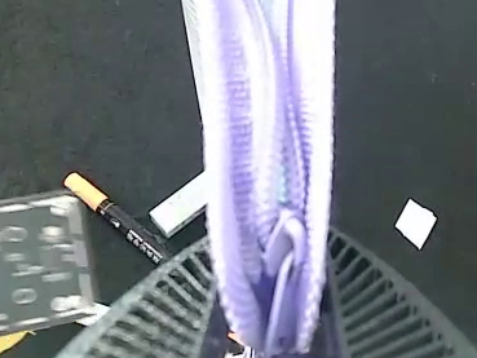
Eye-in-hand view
Looking at the picture, what's the actual width of the small white scrap at pixel (416, 224)? Measure in cm.
~2.2 cm.
Which one's further back, the small white scrap at pixel (416, 224) or the translucent purple pouch at pixel (256, 29)?
The small white scrap.
Determine the distance from the translucent purple pouch at pixel (256, 29) to the small white scrap at pixel (416, 224). Measure in cm.
~26.9 cm.
